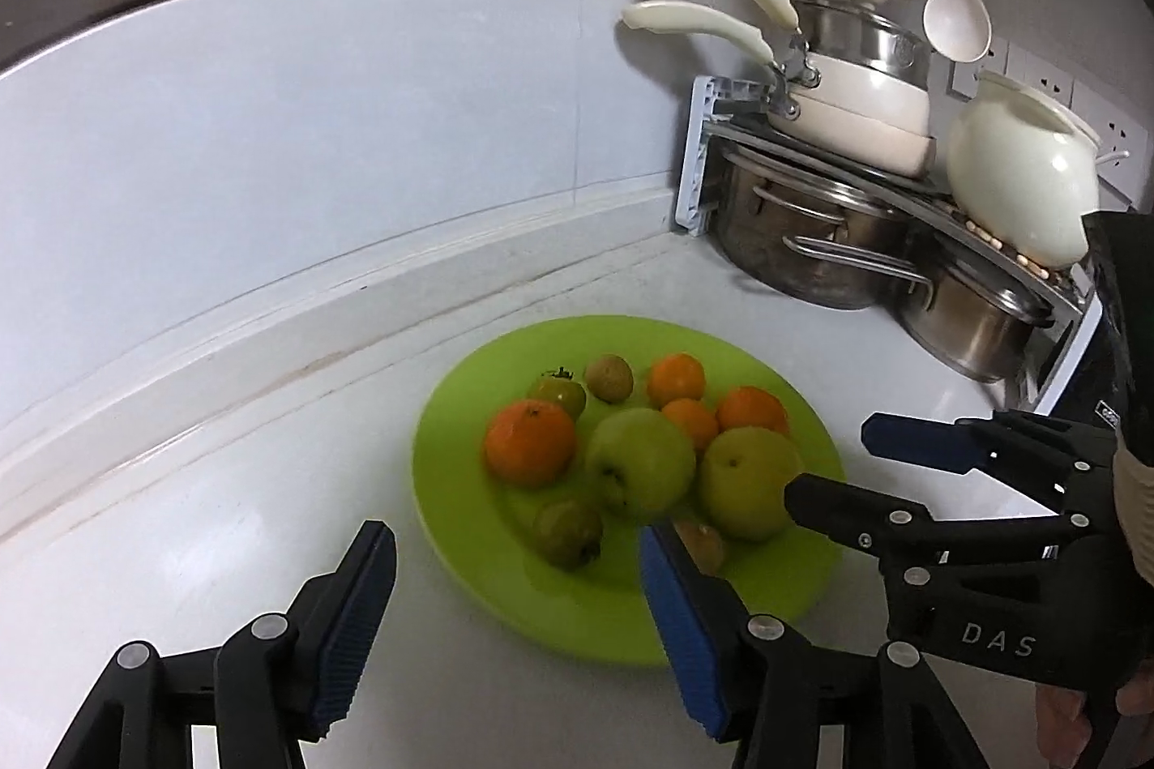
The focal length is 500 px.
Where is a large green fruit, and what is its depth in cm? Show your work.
Location: (642, 459)
Edge pixels: (598, 423), (676, 501)
Span in pixels = sqrt((676 - 598)^2 + (501 - 423)^2) = 110 px
Actual span: about 4.6 cm
Depth = focal length * actual span / span in pixels = 500 * 4.6 / 110 = 20.9 cm
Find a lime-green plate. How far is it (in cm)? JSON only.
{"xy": [592, 612], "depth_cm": 17.7}
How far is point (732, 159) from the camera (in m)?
0.366
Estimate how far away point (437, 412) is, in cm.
25.0
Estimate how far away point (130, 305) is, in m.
0.215
